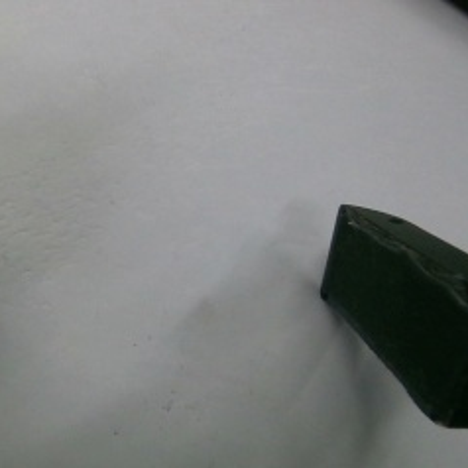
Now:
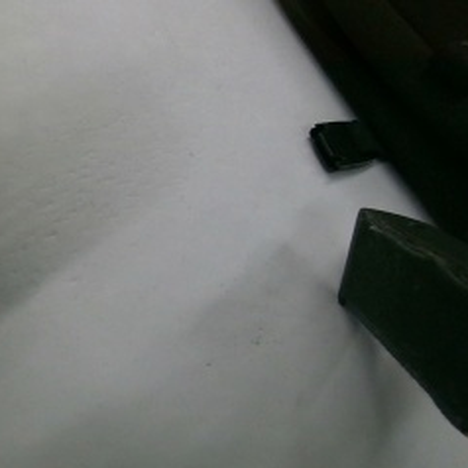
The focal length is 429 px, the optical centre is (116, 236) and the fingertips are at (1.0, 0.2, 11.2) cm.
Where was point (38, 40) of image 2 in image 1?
out of view
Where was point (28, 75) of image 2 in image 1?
out of view
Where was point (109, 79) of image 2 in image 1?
[33, 122]
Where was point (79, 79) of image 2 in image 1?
[2, 122]
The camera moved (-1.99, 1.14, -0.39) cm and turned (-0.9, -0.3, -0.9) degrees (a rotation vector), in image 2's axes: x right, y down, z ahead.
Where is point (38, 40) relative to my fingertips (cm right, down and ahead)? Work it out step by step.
Same point in image 1: out of view, so can't triangulate
Estimated depth: about 13.0 cm
Right of the camera = (x - centre x) * depth / focal length = (38 - 116) * 13.0 / 429 = -2.4 cm
Down from the camera = (y - centre y) * depth / focal length = (40 - 236) * 13.0 / 429 = -5.9 cm
Offset = (right, down, depth) - fingertips = (-2.4, -5.9, 13.0) - (1.0, 0.2, 11.2) = (-3.4, -6.1, 1.8) cm
Between the fingers? no
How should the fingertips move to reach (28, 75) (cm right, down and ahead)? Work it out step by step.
Same point in image 1: out of view, so can't triangulate
Estimated depth: about 12.4 cm
Right of the camera = (x - centre x) * depth / focal length = (28 - 116) * 12.4 / 429 = -2.5 cm
Down from the camera = (y - centre y) * depth / focal length = (75 - 236) * 12.4 / 429 = -4.7 cm
Offset = (right, down, depth) - fingertips = (-2.5, -4.7, 12.4) - (1.0, 0.2, 11.2) = (-3.5, -4.9, 1.2) cm
Between the fingers? no
